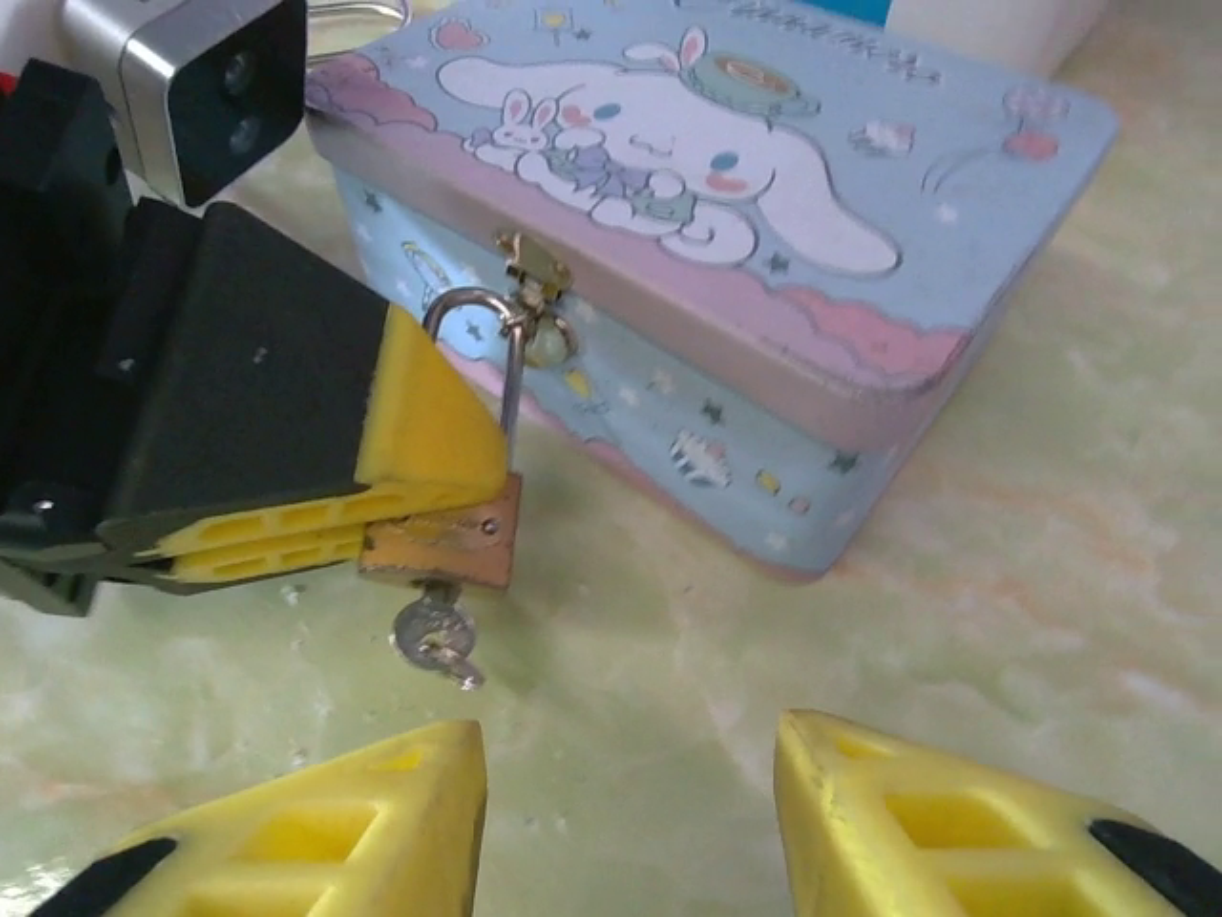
[INFO] the key seen at <440, 640> depth estimate: 0.14 m.
[INFO] distance camera to the tin seen at <802, 285>: 0.15 m.
